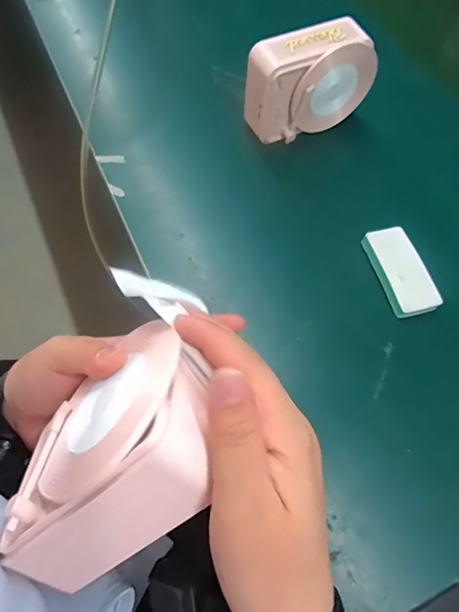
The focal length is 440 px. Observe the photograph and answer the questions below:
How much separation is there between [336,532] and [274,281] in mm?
219

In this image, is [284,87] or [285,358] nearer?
[285,358]

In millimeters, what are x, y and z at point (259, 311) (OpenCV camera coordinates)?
(27, 5, 403)

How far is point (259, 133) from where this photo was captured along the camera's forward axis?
0.493 meters

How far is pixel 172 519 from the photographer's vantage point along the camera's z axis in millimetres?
202

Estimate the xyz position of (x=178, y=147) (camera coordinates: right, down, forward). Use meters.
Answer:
(-0.057, -0.179, 0.497)

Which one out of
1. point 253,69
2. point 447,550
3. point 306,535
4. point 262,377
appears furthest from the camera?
point 253,69

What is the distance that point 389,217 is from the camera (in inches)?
18.06

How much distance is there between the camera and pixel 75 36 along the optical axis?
59.1cm

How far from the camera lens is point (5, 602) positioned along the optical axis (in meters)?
0.209

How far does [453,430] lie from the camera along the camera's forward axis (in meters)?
0.365

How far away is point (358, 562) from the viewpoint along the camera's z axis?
0.318 meters

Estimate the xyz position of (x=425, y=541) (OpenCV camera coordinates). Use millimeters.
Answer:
(145, 174, 326)

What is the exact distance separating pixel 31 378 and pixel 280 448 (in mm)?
171

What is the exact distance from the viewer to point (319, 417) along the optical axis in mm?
359

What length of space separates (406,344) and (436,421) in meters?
0.070

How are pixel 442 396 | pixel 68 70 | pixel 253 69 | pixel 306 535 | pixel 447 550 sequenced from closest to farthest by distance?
pixel 306 535 < pixel 447 550 < pixel 442 396 < pixel 253 69 < pixel 68 70

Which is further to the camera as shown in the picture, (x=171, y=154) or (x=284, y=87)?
(x=171, y=154)

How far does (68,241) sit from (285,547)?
151.8 centimetres

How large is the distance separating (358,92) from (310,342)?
29.2cm

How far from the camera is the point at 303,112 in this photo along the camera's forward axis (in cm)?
47.3

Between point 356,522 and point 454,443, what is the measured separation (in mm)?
106

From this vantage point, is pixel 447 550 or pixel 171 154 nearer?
pixel 447 550
